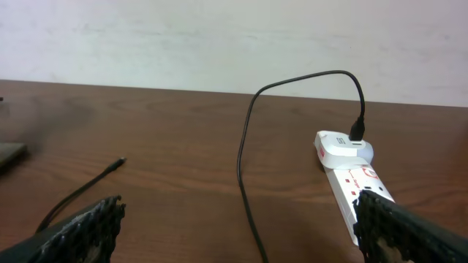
How far is the black plug near [356, 134] from the end effector fingertips?
Answer: About 31.3 cm.
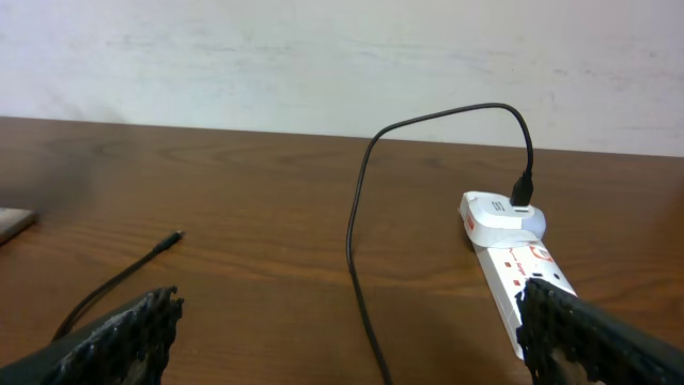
How far is the black plug near [521, 196] from the end effector fingertips?
Answer: About 31.4 cm.
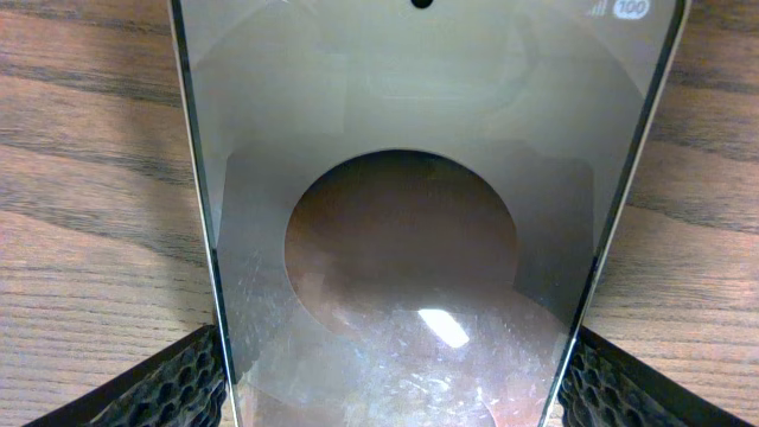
How far is the phone near [418, 129] from the end effector fingertips?
Answer: About 5.6 cm.
